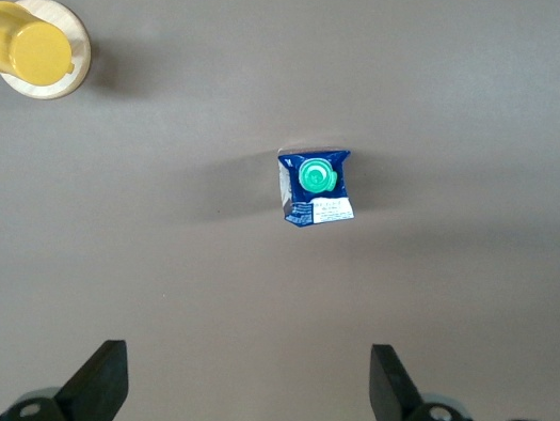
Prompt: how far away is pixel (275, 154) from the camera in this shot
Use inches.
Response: Roughly 23.3in.

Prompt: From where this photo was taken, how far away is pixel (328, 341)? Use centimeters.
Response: About 64.1cm from the camera.

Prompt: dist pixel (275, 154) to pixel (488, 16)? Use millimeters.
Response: Straight line: 342mm.

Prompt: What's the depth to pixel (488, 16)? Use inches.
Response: It's 22.0in away.

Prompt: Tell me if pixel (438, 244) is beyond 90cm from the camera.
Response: Nope.

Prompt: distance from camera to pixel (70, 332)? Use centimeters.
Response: Estimated at 63.9cm.

